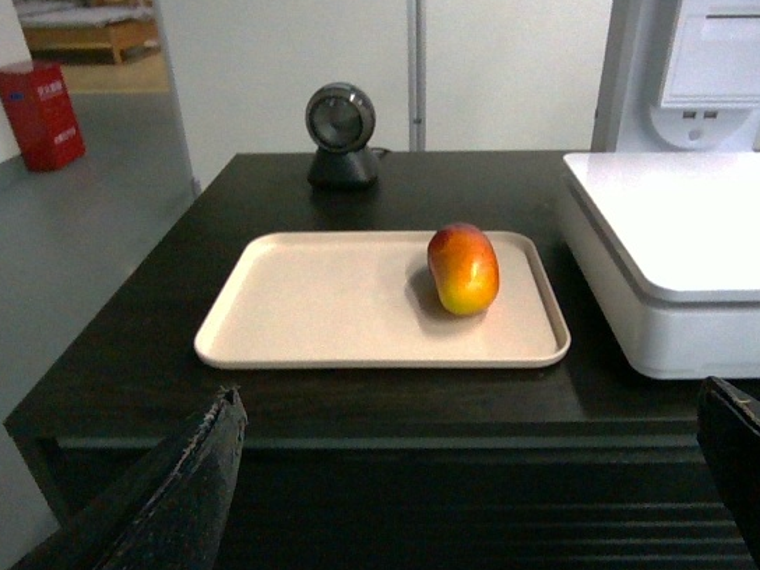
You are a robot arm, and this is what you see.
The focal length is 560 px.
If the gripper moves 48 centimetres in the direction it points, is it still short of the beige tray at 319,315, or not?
No
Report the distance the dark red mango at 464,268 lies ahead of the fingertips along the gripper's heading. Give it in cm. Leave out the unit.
33.0
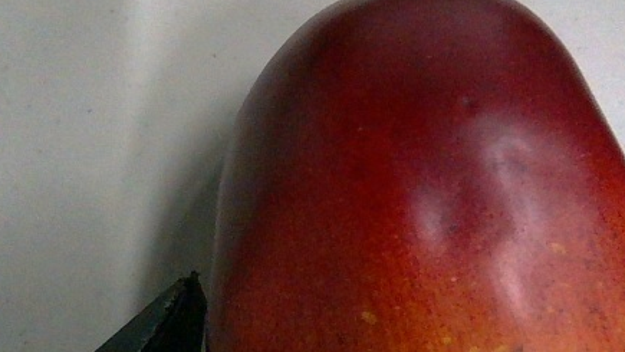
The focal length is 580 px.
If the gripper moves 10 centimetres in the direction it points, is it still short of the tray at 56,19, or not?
No
